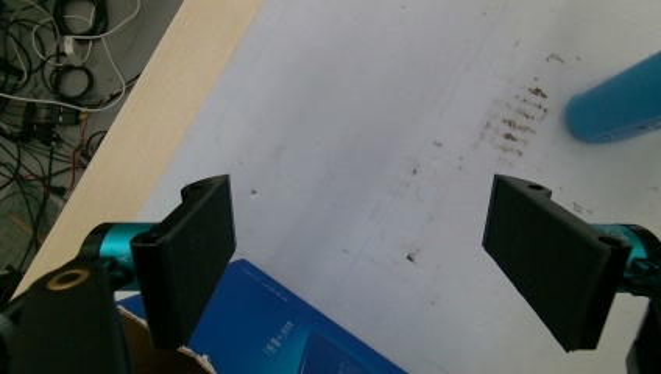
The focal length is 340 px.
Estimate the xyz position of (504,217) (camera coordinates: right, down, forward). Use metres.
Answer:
(0.054, 0.010, 0.106)

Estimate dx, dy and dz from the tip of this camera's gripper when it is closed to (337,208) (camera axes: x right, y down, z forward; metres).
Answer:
(-0.003, 0.012, 0.194)

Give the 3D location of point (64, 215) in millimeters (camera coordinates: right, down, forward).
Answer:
(-289, 31, 365)

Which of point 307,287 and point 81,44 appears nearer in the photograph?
point 307,287

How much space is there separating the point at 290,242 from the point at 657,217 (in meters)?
0.306

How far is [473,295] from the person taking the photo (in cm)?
28.8

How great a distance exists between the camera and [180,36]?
0.362 meters

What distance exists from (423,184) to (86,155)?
3.952ft

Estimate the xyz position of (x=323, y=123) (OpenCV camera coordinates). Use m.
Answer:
(-0.007, -0.059, 0.315)

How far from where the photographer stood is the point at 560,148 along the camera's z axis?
0.286 m

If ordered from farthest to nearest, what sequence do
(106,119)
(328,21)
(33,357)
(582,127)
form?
(106,119)
(328,21)
(582,127)
(33,357)

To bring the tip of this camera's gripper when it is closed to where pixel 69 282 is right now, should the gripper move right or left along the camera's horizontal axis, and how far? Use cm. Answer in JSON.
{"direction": "left", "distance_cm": 5.8}

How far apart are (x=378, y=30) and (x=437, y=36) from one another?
0.177 feet

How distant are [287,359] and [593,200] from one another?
273 mm

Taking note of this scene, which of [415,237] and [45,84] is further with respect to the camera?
[45,84]

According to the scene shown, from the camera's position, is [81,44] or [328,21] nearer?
[328,21]

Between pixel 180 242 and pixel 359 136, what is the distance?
251 mm

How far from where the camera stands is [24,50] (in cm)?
116.0

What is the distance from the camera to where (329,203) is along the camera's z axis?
0.309 metres

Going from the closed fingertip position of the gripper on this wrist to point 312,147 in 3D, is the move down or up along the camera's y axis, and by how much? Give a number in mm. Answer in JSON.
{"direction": "up", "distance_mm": 44}

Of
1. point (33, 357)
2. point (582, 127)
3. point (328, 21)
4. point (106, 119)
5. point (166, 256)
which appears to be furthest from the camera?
point (106, 119)

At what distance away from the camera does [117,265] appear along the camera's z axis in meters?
0.073

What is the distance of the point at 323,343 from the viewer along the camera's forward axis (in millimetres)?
245

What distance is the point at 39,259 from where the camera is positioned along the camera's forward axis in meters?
0.365

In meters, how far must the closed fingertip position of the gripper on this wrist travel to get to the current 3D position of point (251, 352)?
0.128

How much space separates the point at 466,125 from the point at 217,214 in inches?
10.29

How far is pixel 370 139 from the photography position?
12.12 inches
